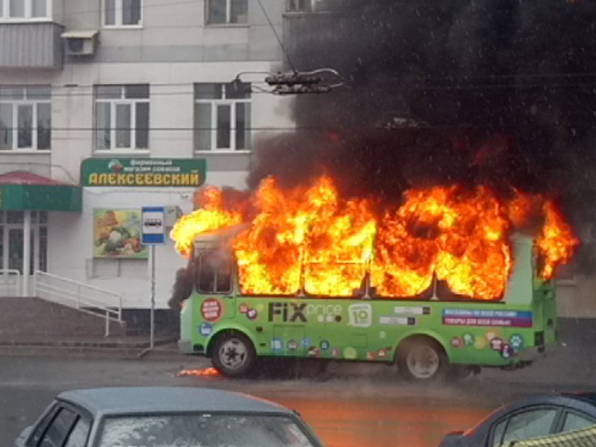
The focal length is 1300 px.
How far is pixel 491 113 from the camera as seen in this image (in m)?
26.3

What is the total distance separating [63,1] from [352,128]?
1036 cm

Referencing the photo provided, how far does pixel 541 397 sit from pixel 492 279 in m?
14.5

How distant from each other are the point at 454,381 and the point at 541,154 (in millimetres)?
5636

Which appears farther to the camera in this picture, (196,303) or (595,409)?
(196,303)

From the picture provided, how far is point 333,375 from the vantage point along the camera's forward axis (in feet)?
79.3

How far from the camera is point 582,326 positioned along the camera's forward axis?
30.5 metres

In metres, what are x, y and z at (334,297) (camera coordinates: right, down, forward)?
(0.64, 1.30, 22.83)

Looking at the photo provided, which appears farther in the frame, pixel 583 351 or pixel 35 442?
pixel 583 351

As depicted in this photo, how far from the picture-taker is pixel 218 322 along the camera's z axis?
23.4 metres

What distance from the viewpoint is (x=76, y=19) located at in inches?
1308

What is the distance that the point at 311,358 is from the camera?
23005mm

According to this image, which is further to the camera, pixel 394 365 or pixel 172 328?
pixel 172 328

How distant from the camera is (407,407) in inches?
725

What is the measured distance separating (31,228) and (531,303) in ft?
51.9

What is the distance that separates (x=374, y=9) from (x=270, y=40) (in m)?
4.38

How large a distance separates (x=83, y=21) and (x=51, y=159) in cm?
359

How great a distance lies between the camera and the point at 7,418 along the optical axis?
16503mm

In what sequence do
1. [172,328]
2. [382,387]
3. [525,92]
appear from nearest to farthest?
[382,387], [525,92], [172,328]

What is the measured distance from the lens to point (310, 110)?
2800 centimetres

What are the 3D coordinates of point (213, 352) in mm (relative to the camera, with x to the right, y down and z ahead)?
(-1525, 2330, 23477)

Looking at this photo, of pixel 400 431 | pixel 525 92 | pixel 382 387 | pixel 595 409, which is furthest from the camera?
pixel 525 92

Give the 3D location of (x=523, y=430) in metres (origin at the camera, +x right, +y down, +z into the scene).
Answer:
(1.37, 1.25, 7.84)
